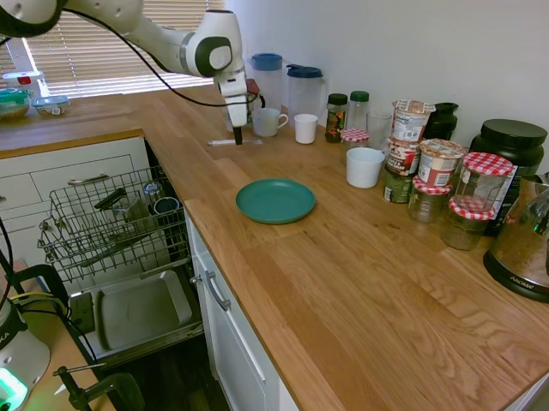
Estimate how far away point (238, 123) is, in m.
0.85
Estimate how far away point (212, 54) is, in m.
0.73
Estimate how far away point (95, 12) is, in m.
0.53
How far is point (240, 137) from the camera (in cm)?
97.4
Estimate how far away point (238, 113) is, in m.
0.84
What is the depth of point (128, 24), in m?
0.57
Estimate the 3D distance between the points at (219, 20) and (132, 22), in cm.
23.7
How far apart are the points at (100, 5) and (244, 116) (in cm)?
39.0
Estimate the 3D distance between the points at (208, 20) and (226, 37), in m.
0.05
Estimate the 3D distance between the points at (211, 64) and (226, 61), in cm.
4.7
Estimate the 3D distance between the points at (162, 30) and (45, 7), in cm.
38.5
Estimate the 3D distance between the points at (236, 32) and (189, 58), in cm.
14.1
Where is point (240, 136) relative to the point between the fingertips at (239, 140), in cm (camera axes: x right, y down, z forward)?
0.5, -0.8, -2.3
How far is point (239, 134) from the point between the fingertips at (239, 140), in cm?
3.1
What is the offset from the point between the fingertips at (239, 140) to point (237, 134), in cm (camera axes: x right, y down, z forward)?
-0.4, -1.3, -3.3
